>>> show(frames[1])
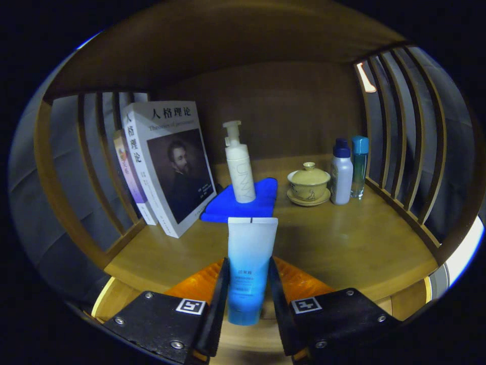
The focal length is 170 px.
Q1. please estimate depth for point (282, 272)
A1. Around 9.9 cm

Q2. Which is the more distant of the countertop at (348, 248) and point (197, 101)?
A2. Point (197, 101)

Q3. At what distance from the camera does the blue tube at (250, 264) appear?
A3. Around 11.4 cm

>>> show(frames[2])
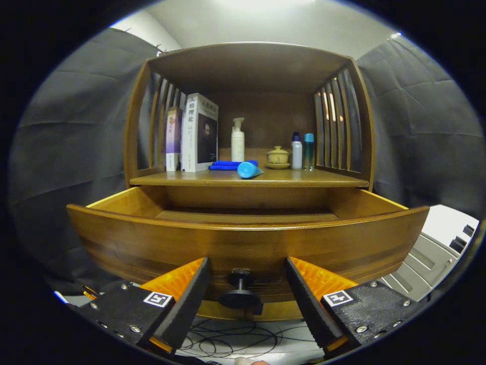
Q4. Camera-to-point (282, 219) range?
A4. Around 39.0 cm

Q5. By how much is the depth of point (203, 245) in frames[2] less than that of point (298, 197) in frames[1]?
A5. 16.5 cm

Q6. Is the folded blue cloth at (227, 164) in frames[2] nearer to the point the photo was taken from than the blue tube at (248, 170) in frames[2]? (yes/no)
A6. No

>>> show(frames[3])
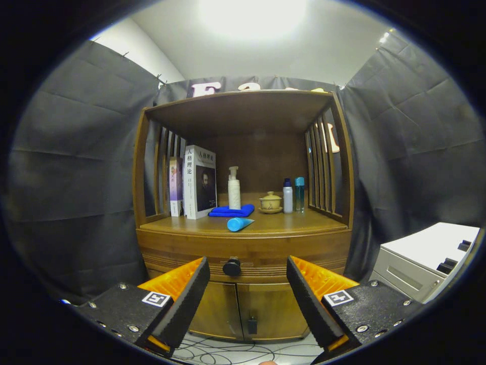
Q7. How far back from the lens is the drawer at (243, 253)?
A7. Around 32.7 cm

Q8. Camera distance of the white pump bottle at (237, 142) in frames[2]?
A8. Around 52.8 cm

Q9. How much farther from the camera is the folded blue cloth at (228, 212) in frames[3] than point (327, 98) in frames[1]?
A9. 24.0 cm

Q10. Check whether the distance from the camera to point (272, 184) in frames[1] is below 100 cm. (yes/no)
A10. Yes

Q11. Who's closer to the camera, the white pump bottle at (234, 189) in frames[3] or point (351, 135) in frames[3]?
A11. The white pump bottle at (234, 189) in frames[3]

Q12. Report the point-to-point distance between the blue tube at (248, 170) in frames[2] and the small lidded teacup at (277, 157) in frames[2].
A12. Around 23.7 cm

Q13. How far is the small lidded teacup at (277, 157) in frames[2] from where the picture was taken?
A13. Around 50.7 cm

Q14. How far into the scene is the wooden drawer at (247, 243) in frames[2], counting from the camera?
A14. Around 13.3 cm

